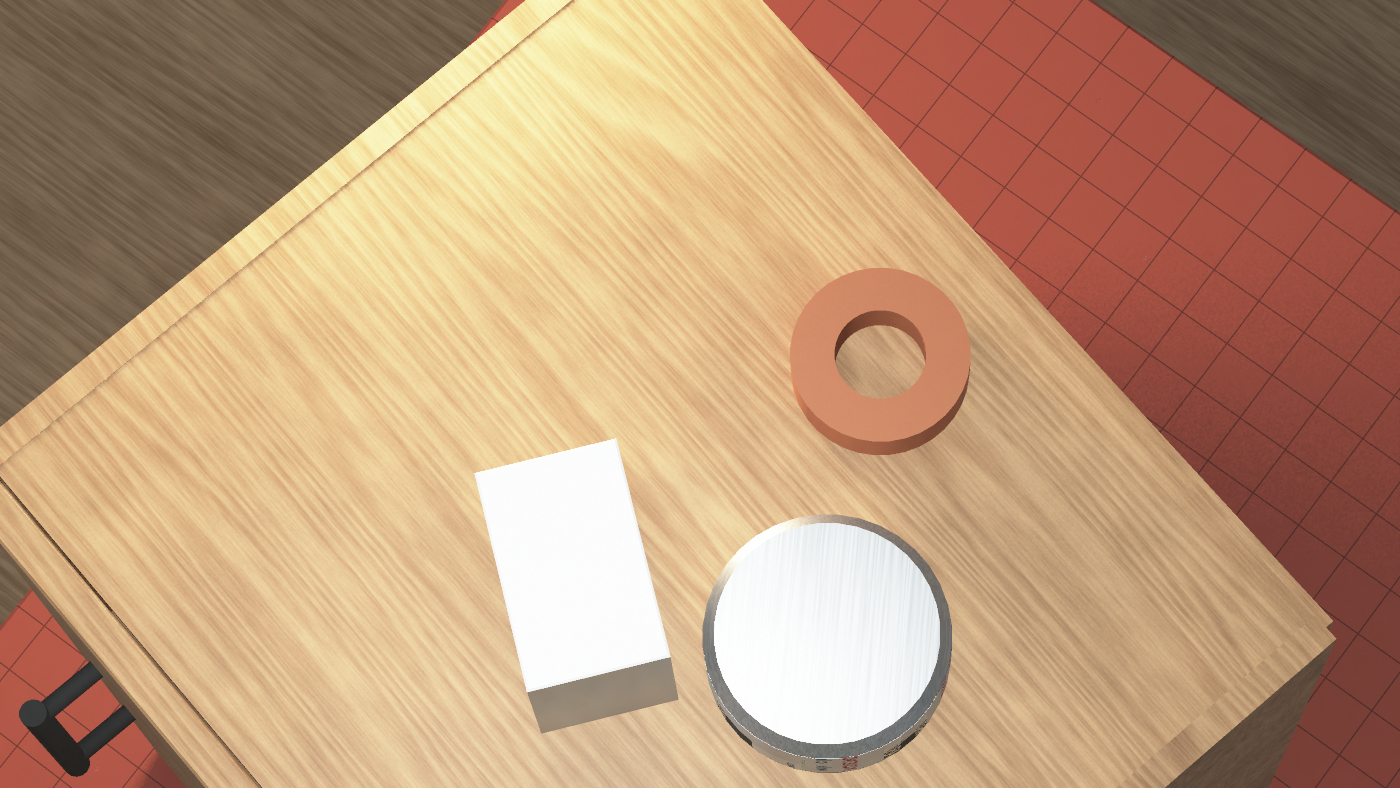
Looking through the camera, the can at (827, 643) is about 1.60 meters away.
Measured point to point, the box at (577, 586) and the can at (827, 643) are 0.09 meters apart.
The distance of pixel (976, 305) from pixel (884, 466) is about 0.07 meters.
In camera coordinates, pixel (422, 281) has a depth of 1.67 meters.
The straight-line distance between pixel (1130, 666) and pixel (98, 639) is 0.36 meters.
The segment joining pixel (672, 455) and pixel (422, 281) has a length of 0.11 meters.
